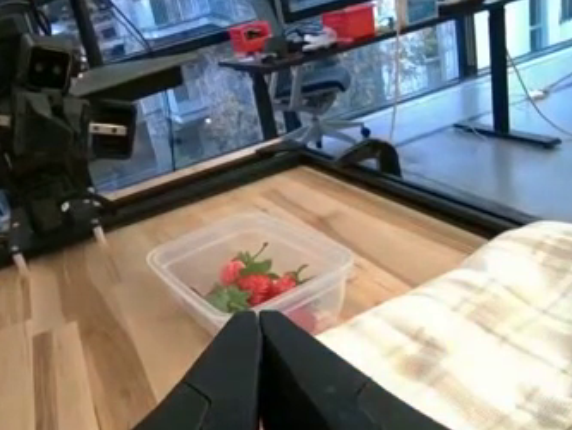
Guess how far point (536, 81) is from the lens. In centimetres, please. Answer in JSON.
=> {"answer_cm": 431.2}
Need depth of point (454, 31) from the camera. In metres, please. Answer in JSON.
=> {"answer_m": 4.327}
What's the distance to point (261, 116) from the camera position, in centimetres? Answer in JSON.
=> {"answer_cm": 317.2}
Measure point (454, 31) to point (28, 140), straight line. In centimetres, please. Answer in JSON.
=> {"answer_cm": 427.8}
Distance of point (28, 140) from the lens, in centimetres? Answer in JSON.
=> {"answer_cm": 50.8}
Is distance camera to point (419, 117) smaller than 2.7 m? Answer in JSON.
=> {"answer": false}
